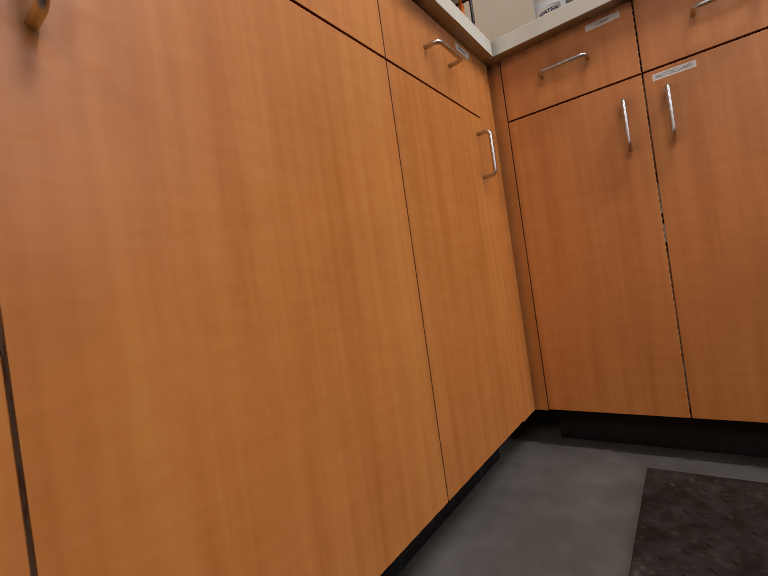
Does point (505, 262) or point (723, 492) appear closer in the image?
point (723, 492)

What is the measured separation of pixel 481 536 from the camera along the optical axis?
74.8cm

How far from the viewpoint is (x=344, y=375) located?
52.4 cm

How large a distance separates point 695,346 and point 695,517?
1.124ft

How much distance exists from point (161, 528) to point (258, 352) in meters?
0.167

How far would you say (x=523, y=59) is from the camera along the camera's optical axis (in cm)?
103.1

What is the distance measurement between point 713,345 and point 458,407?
57.1 centimetres

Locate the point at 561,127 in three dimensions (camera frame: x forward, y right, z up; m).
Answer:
(0.992, 0.433, 0.391)

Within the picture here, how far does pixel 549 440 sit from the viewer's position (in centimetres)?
111.7

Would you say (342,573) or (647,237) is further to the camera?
(647,237)

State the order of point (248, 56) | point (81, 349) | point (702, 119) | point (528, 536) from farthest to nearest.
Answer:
point (702, 119) > point (528, 536) > point (248, 56) > point (81, 349)

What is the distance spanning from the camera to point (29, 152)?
0.961ft

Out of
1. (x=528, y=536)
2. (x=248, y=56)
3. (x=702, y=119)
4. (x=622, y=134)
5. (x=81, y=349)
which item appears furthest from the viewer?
(x=622, y=134)

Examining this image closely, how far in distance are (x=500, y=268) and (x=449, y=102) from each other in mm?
401

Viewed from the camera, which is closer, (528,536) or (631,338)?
(528,536)

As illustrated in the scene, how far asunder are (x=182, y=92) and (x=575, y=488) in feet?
3.210

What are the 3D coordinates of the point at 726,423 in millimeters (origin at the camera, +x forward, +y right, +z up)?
(910, 766, -303)

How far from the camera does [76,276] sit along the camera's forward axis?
0.307m

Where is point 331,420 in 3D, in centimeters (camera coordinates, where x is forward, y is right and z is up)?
(49.7, -6.4, -16.2)

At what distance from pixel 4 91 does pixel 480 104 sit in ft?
3.119

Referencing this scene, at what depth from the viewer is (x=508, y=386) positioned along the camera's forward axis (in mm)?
957

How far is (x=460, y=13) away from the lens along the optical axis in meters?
0.904

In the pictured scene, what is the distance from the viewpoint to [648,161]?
0.894m
